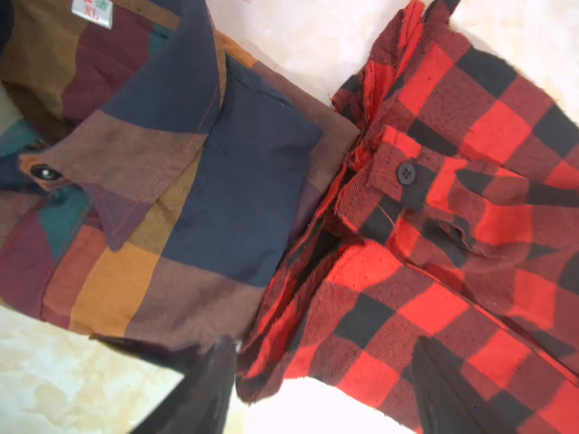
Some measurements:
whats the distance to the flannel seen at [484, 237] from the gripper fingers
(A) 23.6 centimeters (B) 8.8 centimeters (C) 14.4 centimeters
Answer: (C)
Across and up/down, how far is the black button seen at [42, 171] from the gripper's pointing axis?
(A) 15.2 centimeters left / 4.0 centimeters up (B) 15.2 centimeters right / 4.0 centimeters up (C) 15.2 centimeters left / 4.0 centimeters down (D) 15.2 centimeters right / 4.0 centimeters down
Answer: (A)
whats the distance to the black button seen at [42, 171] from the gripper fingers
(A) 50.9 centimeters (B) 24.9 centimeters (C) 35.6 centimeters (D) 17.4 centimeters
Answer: (D)
